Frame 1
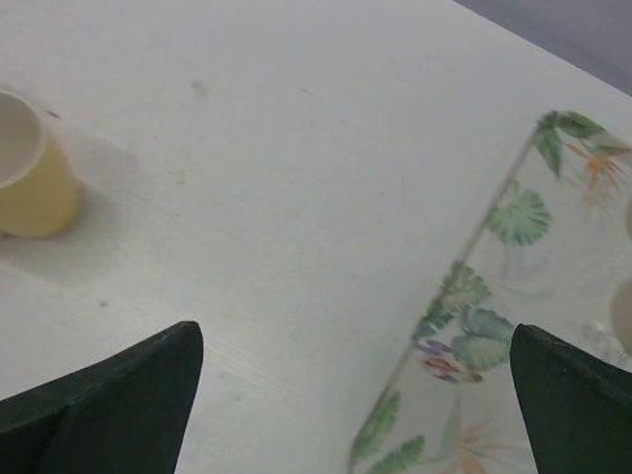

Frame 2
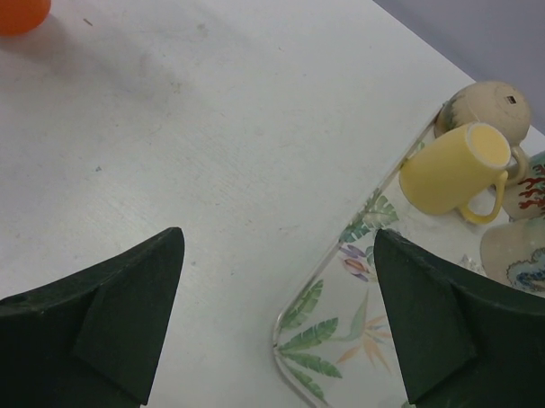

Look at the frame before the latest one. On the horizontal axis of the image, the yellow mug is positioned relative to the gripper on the left.
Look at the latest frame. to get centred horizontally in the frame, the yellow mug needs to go left.
